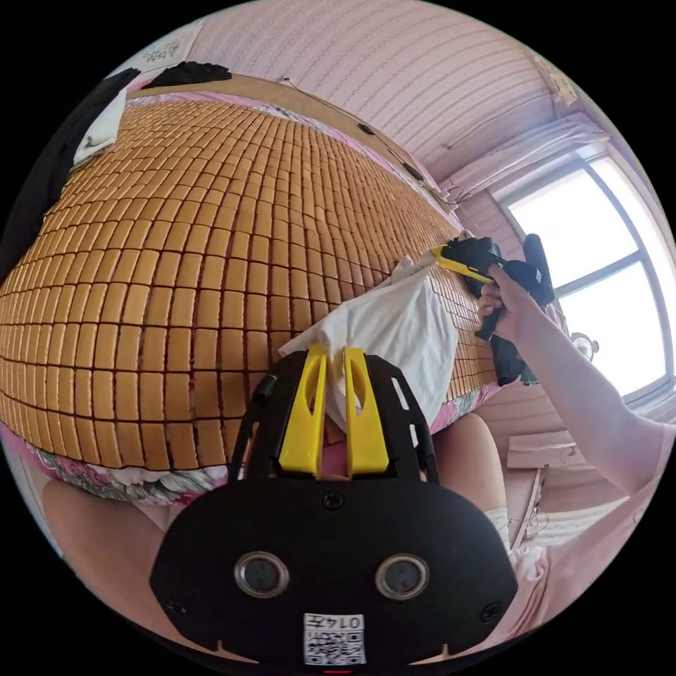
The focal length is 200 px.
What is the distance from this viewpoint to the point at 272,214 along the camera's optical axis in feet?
0.785

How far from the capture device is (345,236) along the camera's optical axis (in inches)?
12.46

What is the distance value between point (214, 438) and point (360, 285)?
272mm

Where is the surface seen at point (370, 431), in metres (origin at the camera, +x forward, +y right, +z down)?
(0.071, 0.012, 0.033)

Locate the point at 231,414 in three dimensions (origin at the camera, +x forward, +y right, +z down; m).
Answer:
(0.156, -0.098, 0.063)

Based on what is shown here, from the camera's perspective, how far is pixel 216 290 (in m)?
0.176

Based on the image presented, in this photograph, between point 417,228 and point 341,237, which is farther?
point 417,228

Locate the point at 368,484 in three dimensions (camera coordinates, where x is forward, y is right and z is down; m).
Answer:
(0.050, 0.008, 0.041)

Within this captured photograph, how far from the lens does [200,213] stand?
175 mm

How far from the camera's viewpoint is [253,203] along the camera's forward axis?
0.226m

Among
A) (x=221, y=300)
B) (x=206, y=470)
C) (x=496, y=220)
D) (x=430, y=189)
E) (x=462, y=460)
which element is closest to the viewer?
(x=206, y=470)

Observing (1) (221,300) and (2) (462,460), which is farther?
(2) (462,460)

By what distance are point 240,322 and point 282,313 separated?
0.047 m

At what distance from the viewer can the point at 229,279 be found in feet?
0.607

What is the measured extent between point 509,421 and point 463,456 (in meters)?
1.568

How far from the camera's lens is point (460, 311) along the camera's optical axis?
528 millimetres

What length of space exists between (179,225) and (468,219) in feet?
7.448

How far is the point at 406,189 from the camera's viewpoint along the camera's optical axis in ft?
2.169

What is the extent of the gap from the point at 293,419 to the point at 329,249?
26.7cm

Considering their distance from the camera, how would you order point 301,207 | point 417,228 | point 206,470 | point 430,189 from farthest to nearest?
point 430,189
point 417,228
point 301,207
point 206,470

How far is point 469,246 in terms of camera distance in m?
0.628

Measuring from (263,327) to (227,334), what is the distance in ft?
0.121

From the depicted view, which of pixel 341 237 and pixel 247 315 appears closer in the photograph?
pixel 247 315
